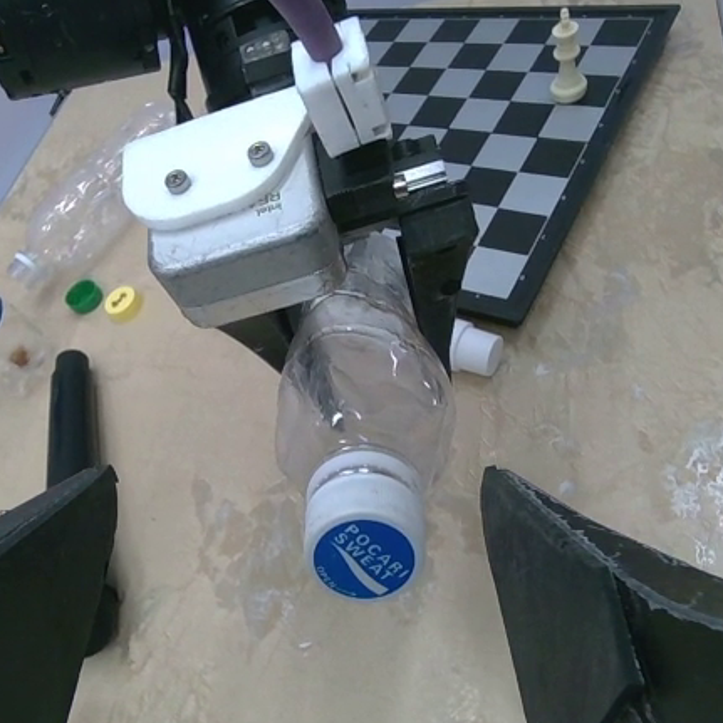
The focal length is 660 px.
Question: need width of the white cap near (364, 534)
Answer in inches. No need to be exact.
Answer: Maybe 1 in.

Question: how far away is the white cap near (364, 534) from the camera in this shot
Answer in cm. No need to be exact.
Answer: I'd say 15 cm.

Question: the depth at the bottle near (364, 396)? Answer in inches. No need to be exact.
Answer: It's 7 in away.

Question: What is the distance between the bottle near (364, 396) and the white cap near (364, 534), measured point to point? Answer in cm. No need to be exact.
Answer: Estimated: 4 cm.

